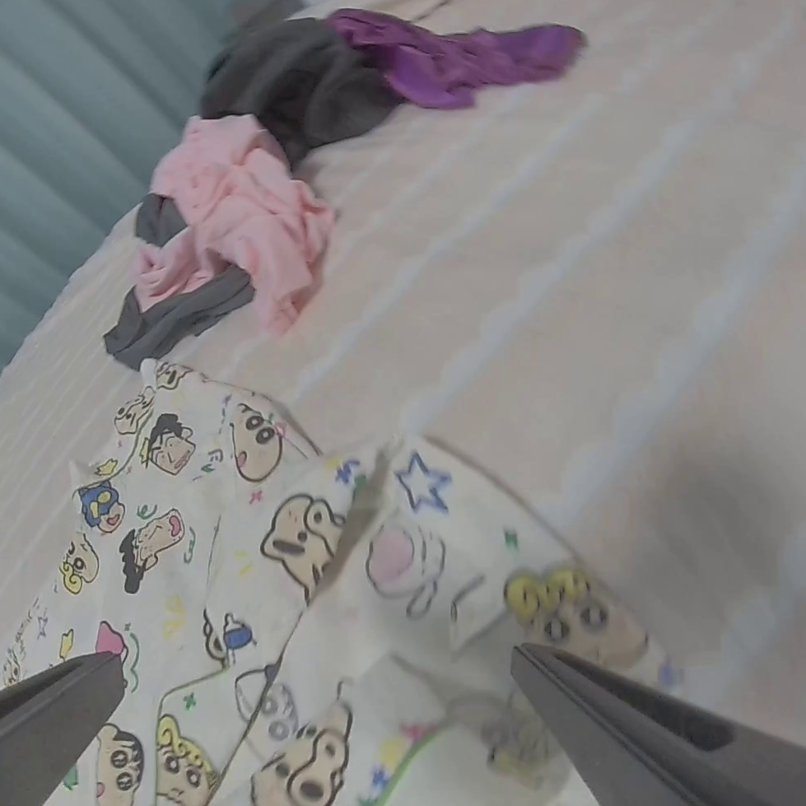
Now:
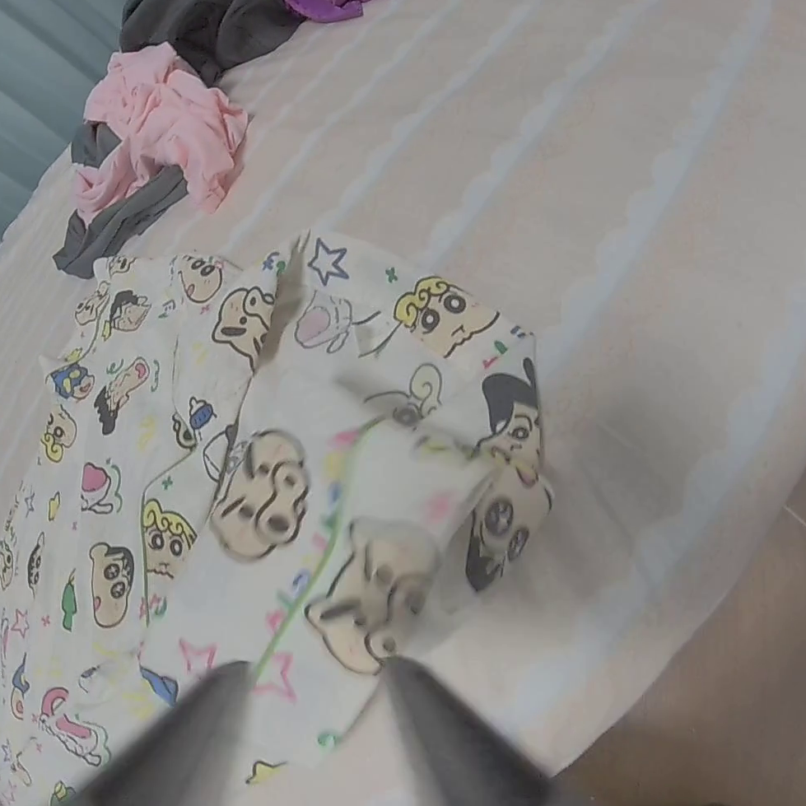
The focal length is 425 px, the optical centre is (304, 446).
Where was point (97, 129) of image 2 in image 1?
[163, 204]
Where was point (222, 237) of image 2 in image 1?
[288, 378]
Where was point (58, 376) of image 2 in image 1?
[86, 495]
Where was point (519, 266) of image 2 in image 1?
[682, 555]
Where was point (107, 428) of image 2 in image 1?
[130, 585]
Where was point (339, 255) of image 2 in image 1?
[440, 480]
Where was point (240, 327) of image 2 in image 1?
[298, 544]
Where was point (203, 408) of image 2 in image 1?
[241, 631]
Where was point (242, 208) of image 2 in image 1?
[316, 344]
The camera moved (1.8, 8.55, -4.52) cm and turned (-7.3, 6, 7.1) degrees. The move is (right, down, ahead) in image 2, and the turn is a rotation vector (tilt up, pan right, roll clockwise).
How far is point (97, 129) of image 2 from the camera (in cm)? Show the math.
Match in image 1: (163, 204)
Lens distortion: too large to triangulate
Depth by eye ≈ 37.8 cm
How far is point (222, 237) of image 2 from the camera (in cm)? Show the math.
Match in image 1: (288, 378)
Lens distortion: too large to triangulate
Depth by eye ≈ 29.9 cm
